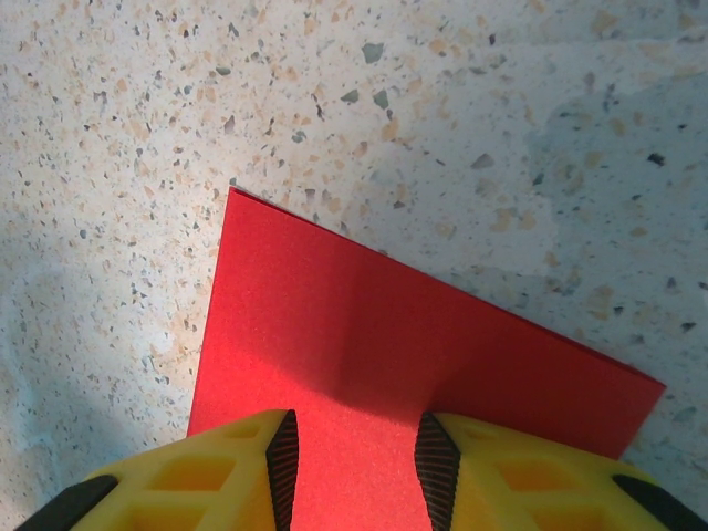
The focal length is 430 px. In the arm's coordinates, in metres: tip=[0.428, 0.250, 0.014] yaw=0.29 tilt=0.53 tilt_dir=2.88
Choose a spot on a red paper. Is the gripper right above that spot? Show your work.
Red paper: pixel (325, 329)
Where the gripper would land: (373, 418)
Error right in the image ≈ -0.012 m
Error up in the image ≈ 0.019 m
Image right, in the arm's axes = (cos(yaw), sin(yaw)) = (cos(0.29), sin(0.29)) = (0.958, 0.286)
Image up, in the arm's axes = (-sin(yaw), cos(yaw)) = (-0.286, 0.958)
Move = error right * image right + error up * image up = -0.012 * (0.958, 0.286) + 0.019 * (-0.286, 0.958) = (-0.017, 0.015) m
Goal = tip + move = (0.428, 0.250) + (-0.017, 0.015) = (0.411, 0.265) m
Length of the move = sqrt((-0.017)^2 + 0.015^2) = 0.023 m
Lined up (within 0.02 m)? 0.023 >= 0.02, so no
